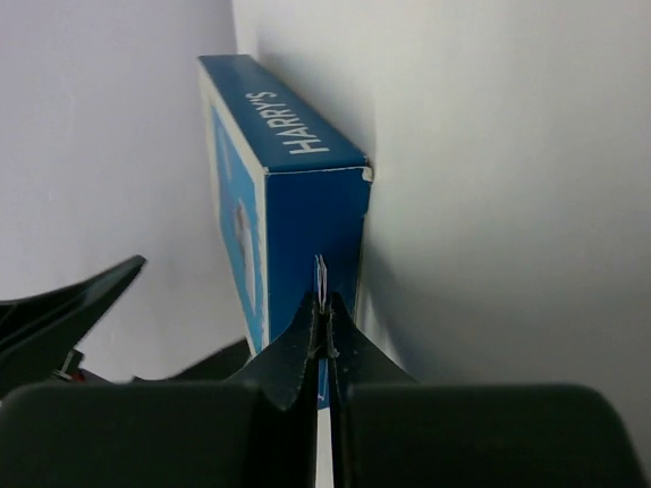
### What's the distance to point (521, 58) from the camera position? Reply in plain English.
From the viewpoint of this photo, point (521, 58) is 6.8 cm away.

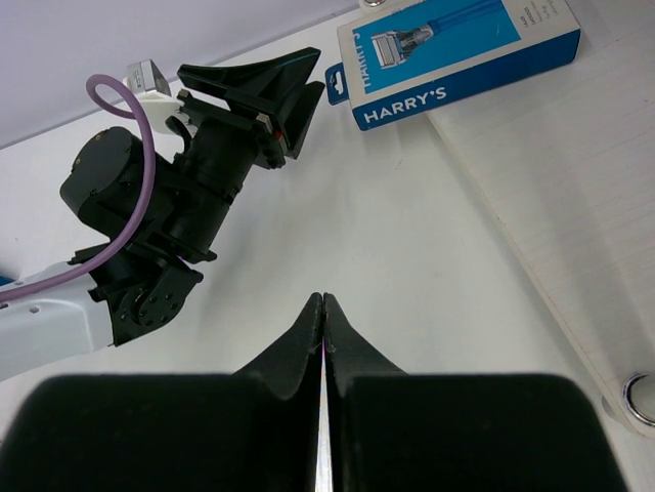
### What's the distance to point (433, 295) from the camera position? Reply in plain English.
From the viewpoint of this photo, point (433, 295) is 36.5 cm away.

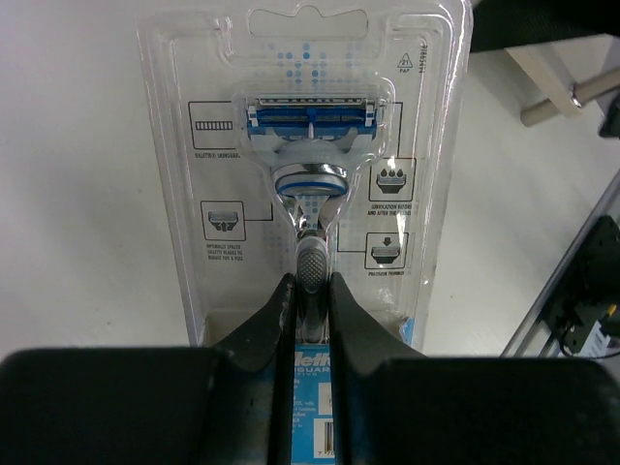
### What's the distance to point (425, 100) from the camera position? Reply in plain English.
From the viewpoint of this photo, point (425, 100) is 12.3 cm away.

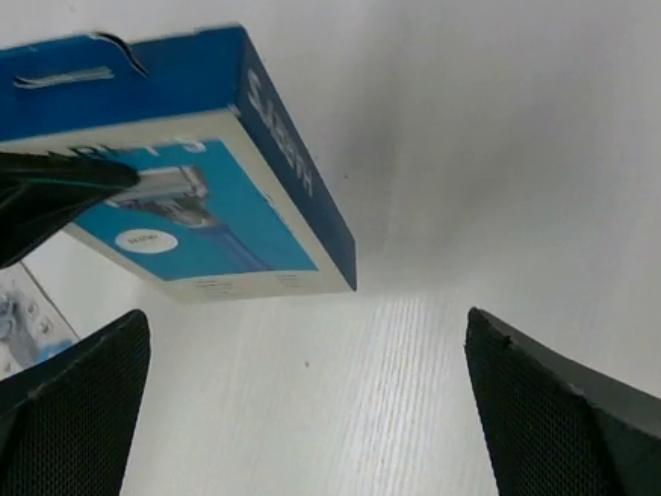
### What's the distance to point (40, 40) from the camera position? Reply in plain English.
From the viewpoint of this photo, point (40, 40) is 60.0 cm away.

